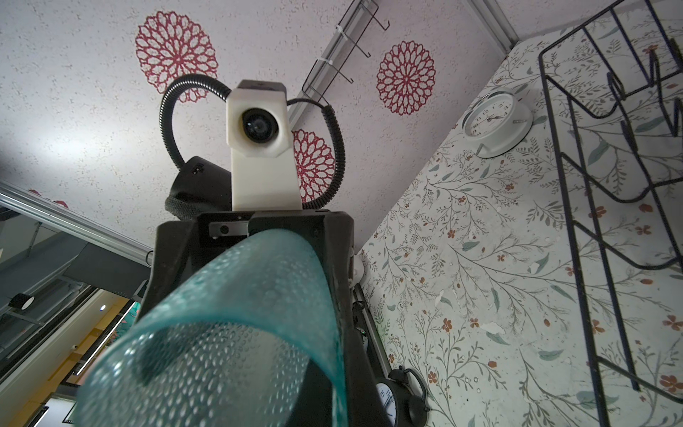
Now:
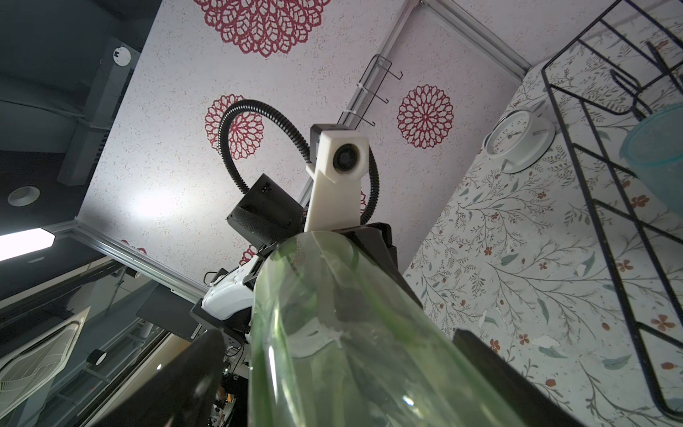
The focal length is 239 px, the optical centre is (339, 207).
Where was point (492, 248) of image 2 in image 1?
[456, 232]
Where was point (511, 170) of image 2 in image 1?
[484, 155]
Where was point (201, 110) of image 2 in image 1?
[129, 28]
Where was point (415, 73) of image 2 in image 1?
[402, 25]
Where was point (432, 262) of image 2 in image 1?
[396, 235]
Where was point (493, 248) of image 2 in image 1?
[457, 231]
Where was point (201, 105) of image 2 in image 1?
[128, 20]
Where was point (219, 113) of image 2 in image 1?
[155, 36]
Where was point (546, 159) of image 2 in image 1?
[519, 150]
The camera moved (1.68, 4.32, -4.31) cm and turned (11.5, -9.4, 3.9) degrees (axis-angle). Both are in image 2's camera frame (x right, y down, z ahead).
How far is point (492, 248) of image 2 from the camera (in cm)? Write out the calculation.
In image 1: (456, 232)
Lens distortion: small
Without the rotation = (456, 232) rotated by (-11.5, 9.4, -3.9) degrees = (519, 277)
Disparity in y = 277 - 248 = 29 px
Pixels from centre = 277 - 207 = 70 px
Depth = (focal length * move down - pixels from centre * move ahead) / disparity = (239 * 4.32 - 70 * (-4.31)) / 29 = (1032.48 - (-301.7)) / 29 = 1334.18 / 29 = 46.0 cm
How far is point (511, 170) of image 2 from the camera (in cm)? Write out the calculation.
In image 1: (484, 155)
Lens distortion: small
Without the rotation = (484, 155) rotated by (-11.5, 9.4, -3.9) degrees = (536, 189)
Disparity in x = 536 - 511 = 25 px
Pixels from centre = 536 - 339 = 197 px
Depth = (focal length * move right - pixels from centre * move ahead) / disparity = (239 * 1.68 - 197 * (-4.31)) / 25 = (401.52 - (-849.07)) / 25 = 1250.59 / 25 = 50.0 cm
